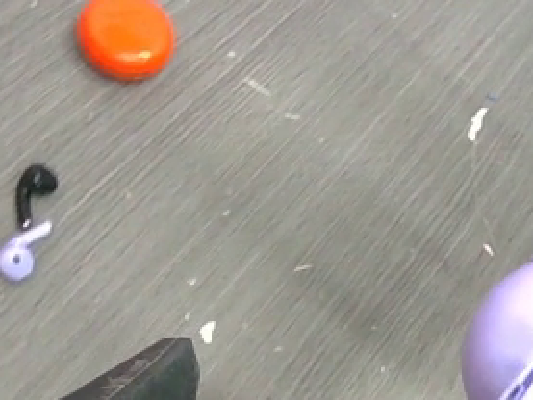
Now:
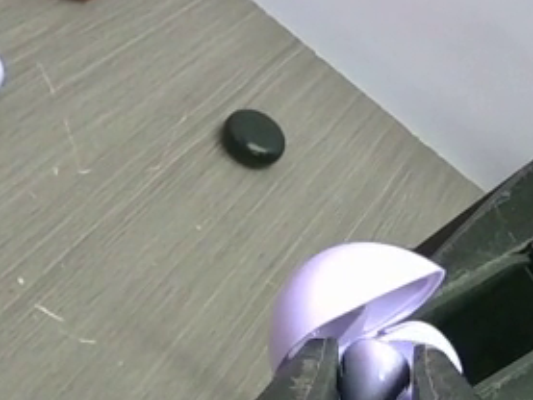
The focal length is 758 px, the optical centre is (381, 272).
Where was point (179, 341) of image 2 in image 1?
[376, 125]
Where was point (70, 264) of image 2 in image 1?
[275, 41]
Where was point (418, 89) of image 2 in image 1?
out of view
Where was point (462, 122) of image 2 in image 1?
out of view
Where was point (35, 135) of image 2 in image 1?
out of view
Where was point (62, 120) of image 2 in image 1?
out of view
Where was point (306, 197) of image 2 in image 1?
out of view
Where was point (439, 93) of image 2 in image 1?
out of view
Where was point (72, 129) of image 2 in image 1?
out of view
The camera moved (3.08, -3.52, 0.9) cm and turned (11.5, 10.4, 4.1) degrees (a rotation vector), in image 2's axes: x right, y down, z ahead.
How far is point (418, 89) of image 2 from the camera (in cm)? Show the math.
Same point in image 1: out of view, so can't triangulate
Depth ~ 73.5 cm
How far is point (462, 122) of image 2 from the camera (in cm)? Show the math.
Same point in image 1: out of view, so can't triangulate
Depth ~ 73.7 cm
